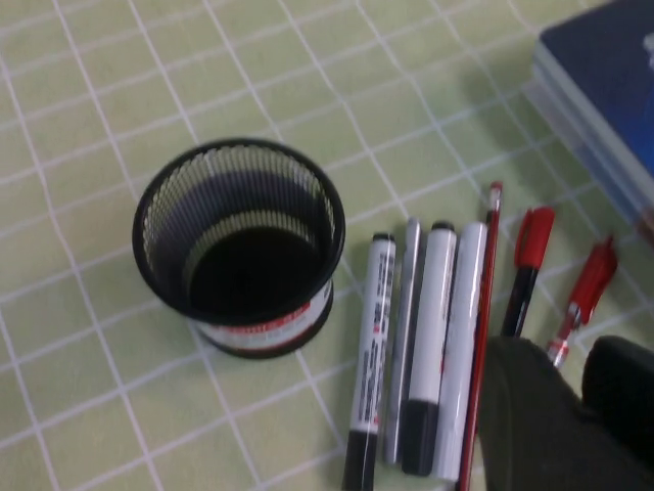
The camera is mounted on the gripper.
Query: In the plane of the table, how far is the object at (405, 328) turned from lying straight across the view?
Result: 82 degrees.
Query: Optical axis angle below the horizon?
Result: 67 degrees.
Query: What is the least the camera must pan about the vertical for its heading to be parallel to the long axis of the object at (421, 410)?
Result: 11 degrees.
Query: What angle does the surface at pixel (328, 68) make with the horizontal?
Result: 0 degrees.
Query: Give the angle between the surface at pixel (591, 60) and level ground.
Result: 8 degrees.
